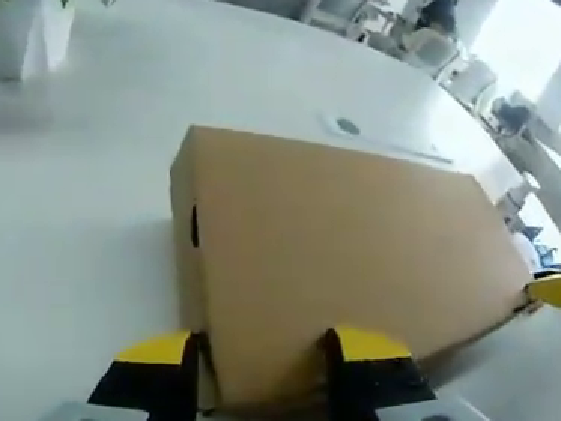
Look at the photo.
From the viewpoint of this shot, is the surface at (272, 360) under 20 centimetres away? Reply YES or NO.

YES

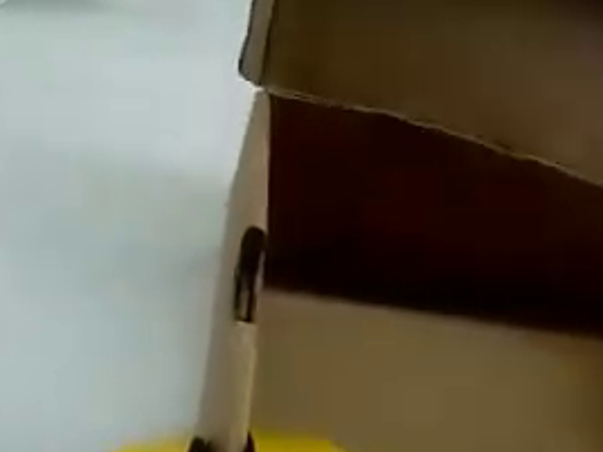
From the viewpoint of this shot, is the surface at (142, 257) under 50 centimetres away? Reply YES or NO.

YES

